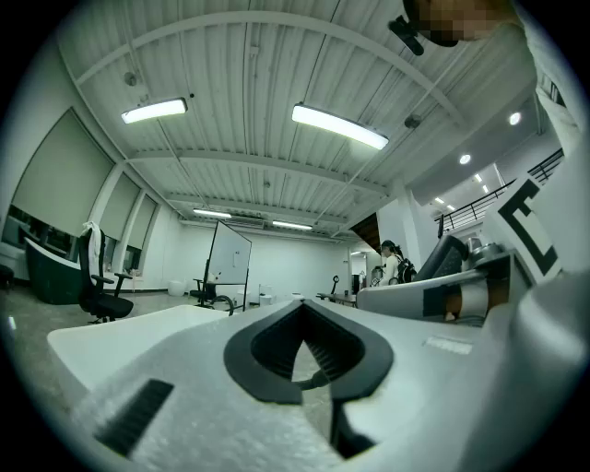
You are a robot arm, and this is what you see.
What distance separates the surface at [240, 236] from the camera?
Maybe 8.1 feet.
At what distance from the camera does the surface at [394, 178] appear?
7.8 feet from the camera.
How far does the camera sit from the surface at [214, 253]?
5.6 feet.
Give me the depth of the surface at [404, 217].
The surface at [404, 217] sits about 7.2 feet away.
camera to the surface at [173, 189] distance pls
Roughly 9.8 feet from the viewpoint.
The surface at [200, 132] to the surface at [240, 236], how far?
My estimate is 6.2 feet.
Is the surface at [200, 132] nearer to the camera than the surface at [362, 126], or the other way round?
The surface at [362, 126], by the look of it.
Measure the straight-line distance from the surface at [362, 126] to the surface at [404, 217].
That's roughly 5.8 feet.
